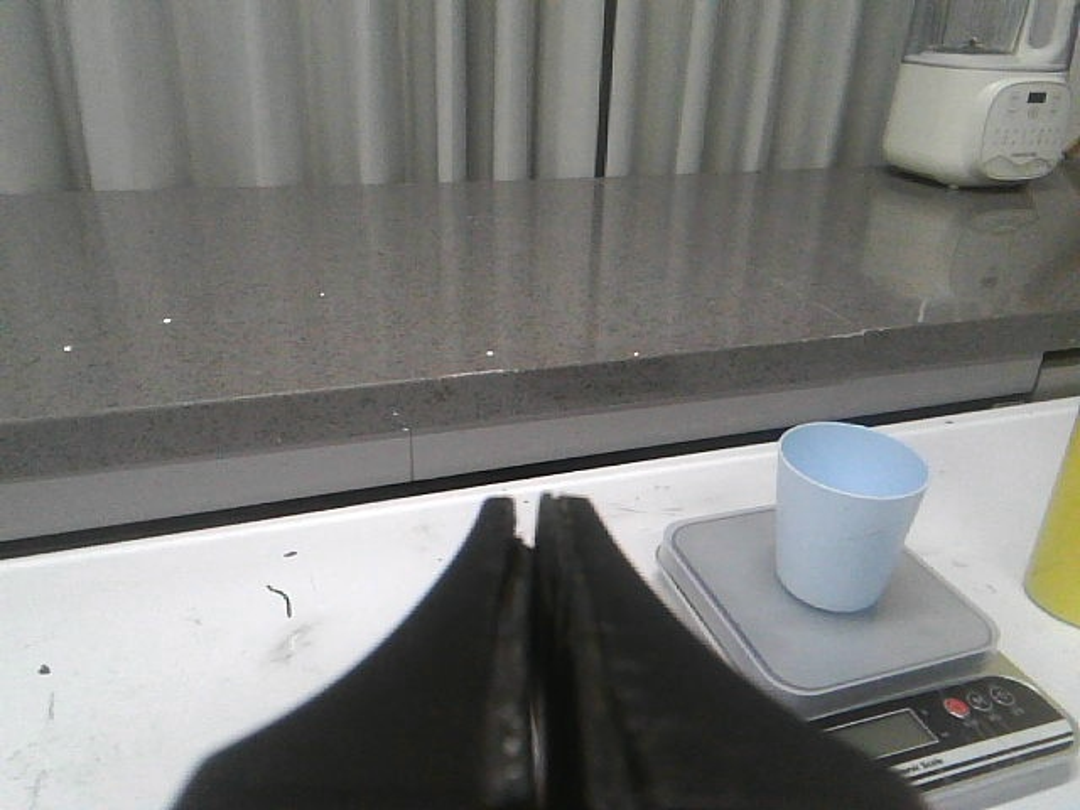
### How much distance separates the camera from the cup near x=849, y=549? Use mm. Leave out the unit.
426

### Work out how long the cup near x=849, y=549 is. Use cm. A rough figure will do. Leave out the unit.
10

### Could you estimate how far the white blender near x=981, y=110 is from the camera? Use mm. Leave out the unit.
1124

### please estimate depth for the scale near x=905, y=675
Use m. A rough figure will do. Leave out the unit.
0.42

